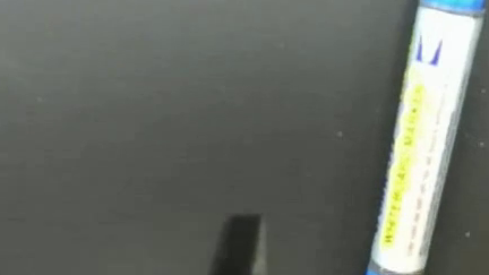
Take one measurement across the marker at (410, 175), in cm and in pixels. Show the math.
Physical size ≈ 1.7 cm
Edge pixels: (387, 170), (443, 182)
Size in the image = √((443 − 387)² + (182 − 170)²) = 57 px
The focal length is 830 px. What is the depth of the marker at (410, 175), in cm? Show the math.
Distance from the camera = focal length × physical size / size in the image = 830 × 1.7 / 57 = 24.8 cm
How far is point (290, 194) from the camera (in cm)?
26.7
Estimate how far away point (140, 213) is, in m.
0.268
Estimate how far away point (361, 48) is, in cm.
25.2
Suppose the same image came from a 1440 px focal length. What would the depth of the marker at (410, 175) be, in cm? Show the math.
Distance from the camera = focal length × physical size / size in the image = 1440 × 1.7 / 57 = 42.9 cm
